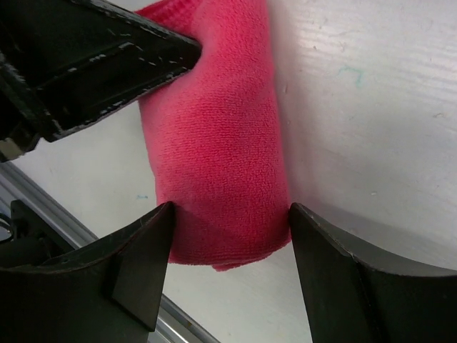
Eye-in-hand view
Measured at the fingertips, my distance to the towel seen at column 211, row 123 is 5 cm.
